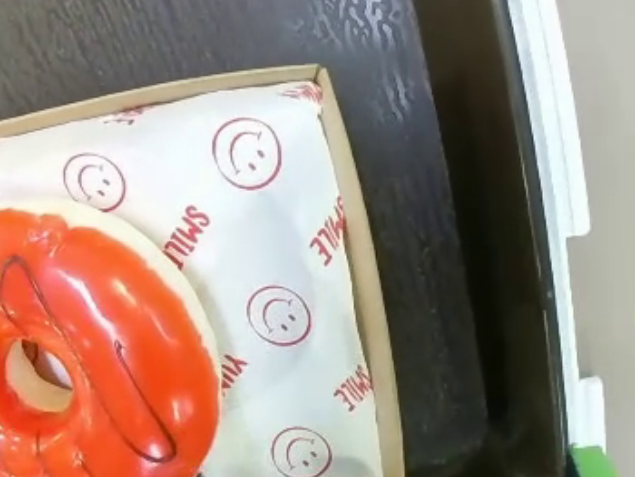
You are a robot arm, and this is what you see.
Along the viewing direction, how far away is the spot at (142,349) in centimeters? Just the number.
14.2
What is the Euclidean distance between the spot at (75,443) and the spot at (552,9) in centimeters? Just the number.
32.3
Is the spot at (109,314) farther from the camera than the spot at (552,9)? Answer yes or no.
no
From this vantage point, how far off is the spot at (75,443) in centimeters? Just the number.
15.6
